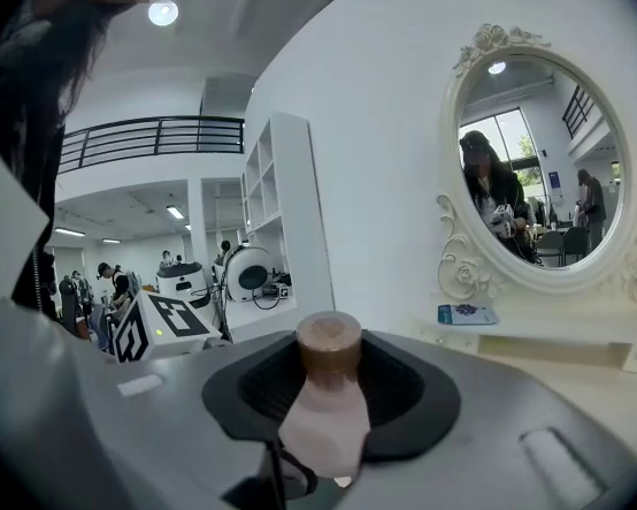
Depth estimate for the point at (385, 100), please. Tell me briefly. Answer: The point at (385, 100) lies at roughly 0.48 m from the camera.
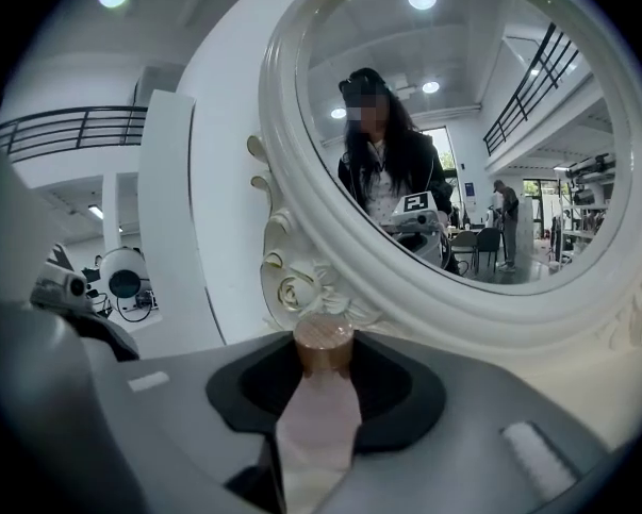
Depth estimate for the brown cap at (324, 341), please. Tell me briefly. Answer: The brown cap at (324, 341) lies at roughly 0.09 m from the camera.
